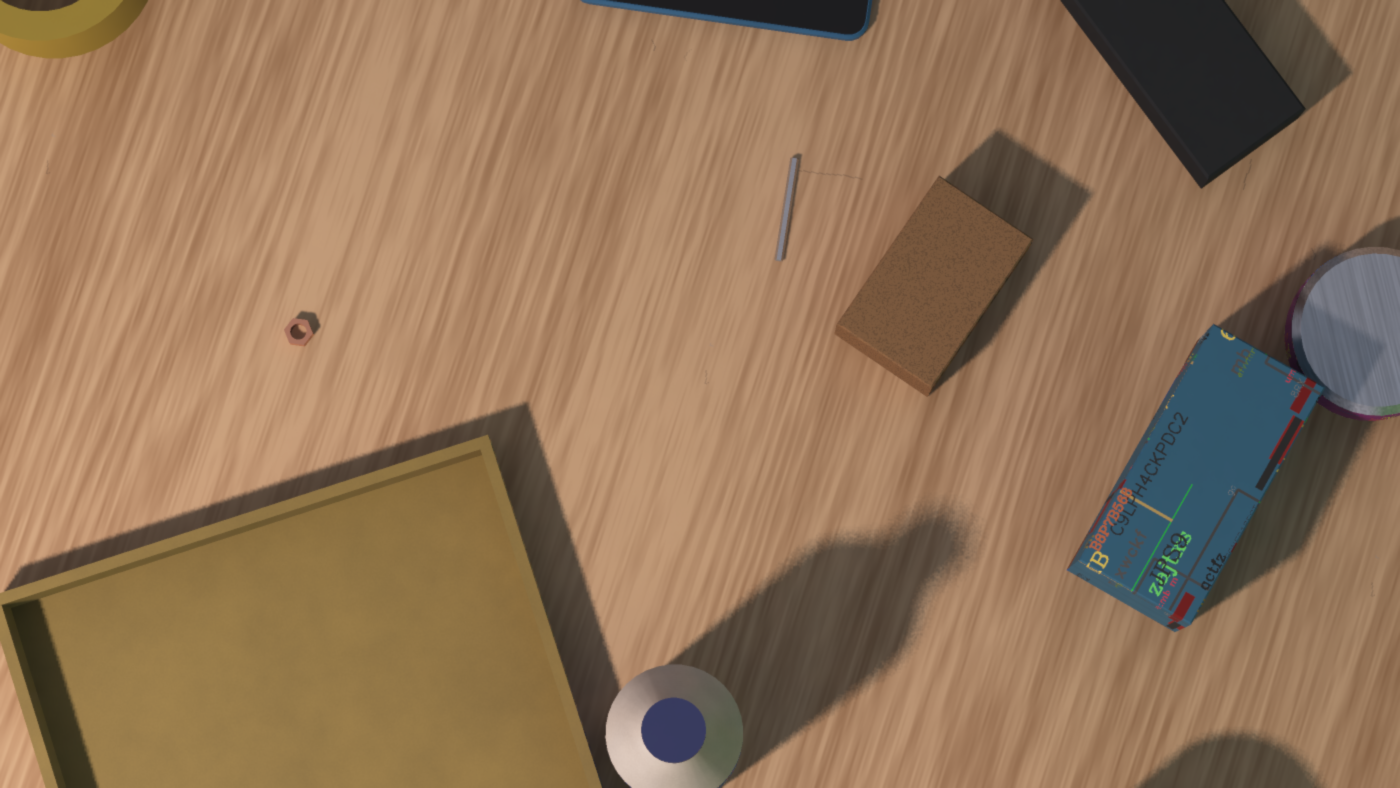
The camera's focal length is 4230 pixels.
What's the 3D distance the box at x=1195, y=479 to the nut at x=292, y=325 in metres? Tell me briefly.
Best guess: 0.46 m.
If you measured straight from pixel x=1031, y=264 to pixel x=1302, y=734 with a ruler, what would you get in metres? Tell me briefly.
The distance is about 0.27 m.
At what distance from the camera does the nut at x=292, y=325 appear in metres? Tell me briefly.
The depth is 2.14 m.
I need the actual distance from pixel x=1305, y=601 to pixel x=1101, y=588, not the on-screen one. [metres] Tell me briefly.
About 0.10 m, straight-line.
